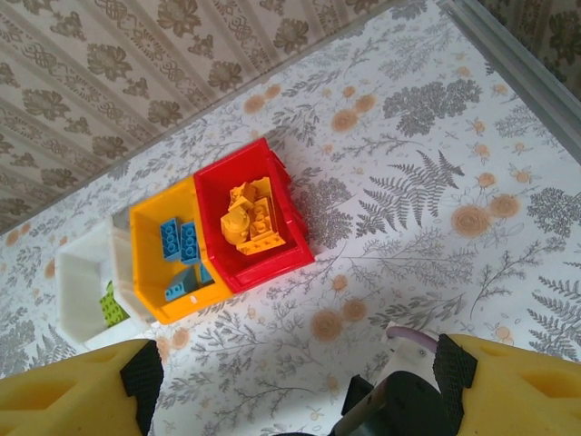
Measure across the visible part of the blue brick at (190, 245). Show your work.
True span ≈ 6.7 cm
Endpoints: (190, 222), (190, 264)
Span in pixels = 264 - 222 = 42 px
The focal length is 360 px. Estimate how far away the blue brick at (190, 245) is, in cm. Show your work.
Distance from the camera = focal length × true span / span in pixels = 360 × 6.7 / 42 = 57.4 cm
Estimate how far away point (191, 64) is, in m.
0.620
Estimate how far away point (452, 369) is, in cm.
8.5
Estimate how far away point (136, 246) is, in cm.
50.6
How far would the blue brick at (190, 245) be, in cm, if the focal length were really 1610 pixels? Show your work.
Distance from the camera = focal length × true span / span in pixels = 1610 × 6.7 / 42 = 256.8 cm
